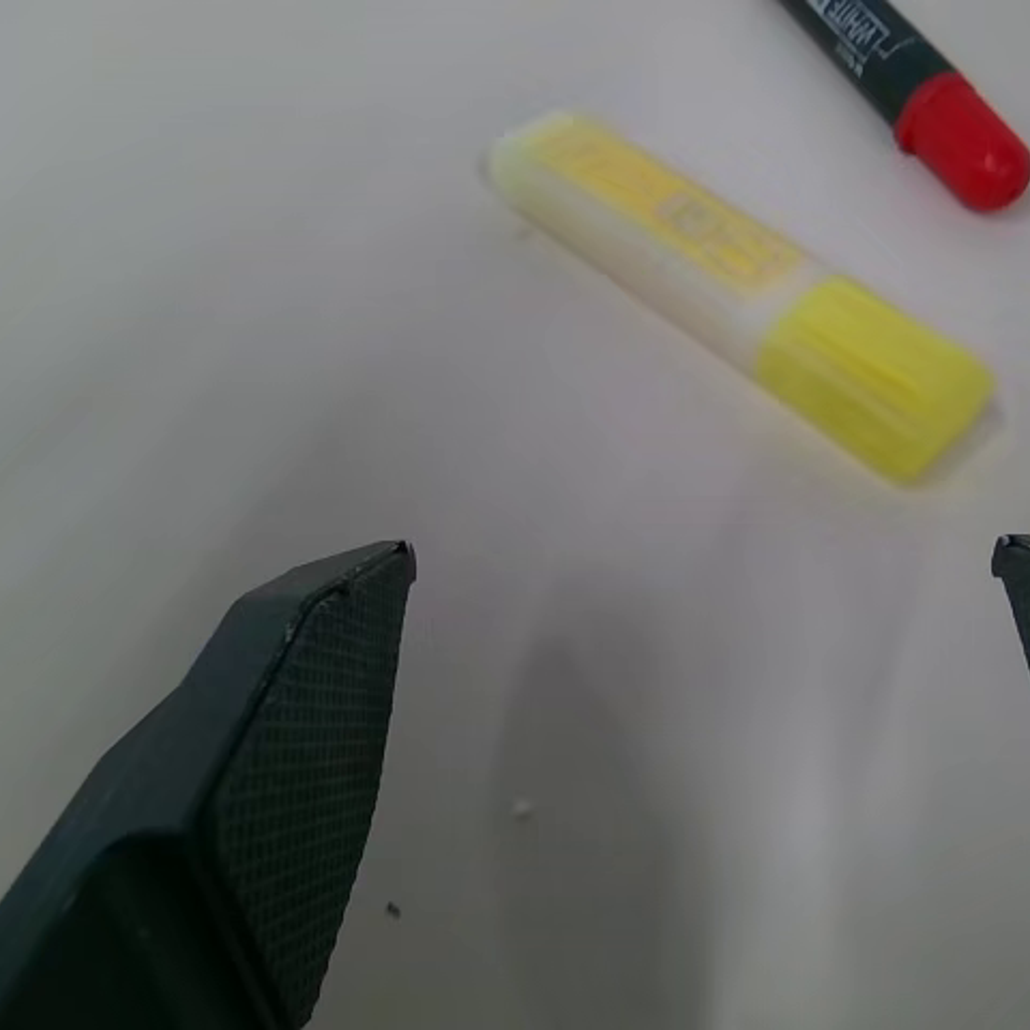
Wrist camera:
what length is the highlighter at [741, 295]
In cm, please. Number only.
11.4
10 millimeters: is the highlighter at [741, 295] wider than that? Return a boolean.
True
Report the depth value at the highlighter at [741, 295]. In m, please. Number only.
0.156
